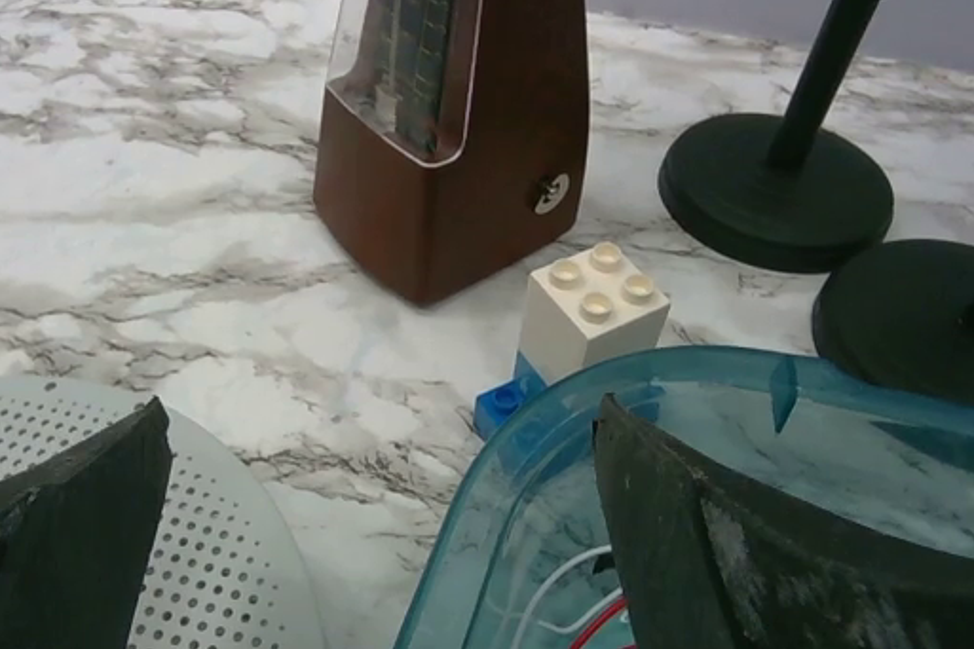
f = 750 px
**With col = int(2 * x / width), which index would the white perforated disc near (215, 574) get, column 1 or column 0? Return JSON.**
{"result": "column 0"}

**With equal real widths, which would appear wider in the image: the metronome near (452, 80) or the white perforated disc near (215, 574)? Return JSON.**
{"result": "the white perforated disc"}

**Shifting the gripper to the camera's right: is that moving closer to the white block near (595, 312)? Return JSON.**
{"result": "yes"}

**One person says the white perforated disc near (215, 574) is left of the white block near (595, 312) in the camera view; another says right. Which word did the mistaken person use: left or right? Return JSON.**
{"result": "right"}

